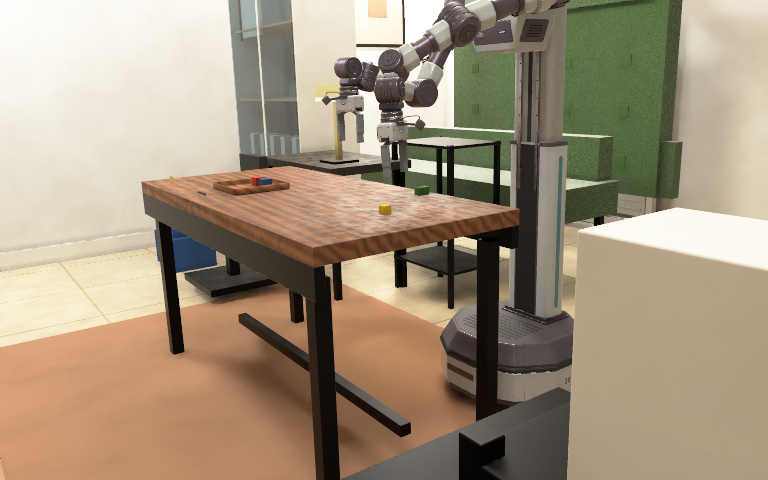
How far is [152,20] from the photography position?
462.6cm

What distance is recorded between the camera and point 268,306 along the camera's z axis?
11.242 ft

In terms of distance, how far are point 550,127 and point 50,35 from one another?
359.3 cm

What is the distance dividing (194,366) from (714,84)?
11.858 feet

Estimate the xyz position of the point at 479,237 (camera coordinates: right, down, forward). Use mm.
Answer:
(302, -8, 2034)

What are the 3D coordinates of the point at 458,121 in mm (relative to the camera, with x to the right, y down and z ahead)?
(591, -941, 5104)

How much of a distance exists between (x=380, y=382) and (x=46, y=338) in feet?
5.55

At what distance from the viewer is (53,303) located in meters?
3.63

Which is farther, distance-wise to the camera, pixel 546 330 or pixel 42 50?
pixel 42 50

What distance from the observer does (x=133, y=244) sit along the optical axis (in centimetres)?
478.9

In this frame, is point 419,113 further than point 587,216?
Yes

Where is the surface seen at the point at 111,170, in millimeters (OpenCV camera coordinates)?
(-1969, -502, 4647)

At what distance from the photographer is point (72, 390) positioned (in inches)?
99.38

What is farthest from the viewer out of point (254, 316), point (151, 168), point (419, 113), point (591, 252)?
point (419, 113)

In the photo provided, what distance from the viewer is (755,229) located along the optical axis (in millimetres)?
389

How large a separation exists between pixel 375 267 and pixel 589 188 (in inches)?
56.95

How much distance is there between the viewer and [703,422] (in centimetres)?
35.2

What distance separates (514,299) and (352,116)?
219.6 cm

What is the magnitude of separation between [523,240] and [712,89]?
2.58 metres

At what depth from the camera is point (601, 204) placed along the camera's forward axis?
3477 mm

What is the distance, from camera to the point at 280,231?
1.71 meters

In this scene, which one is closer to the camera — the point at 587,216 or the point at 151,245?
the point at 587,216

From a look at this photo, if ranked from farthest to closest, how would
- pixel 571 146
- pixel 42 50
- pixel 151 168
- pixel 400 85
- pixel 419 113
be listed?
pixel 419 113 → pixel 151 168 → pixel 42 50 → pixel 571 146 → pixel 400 85
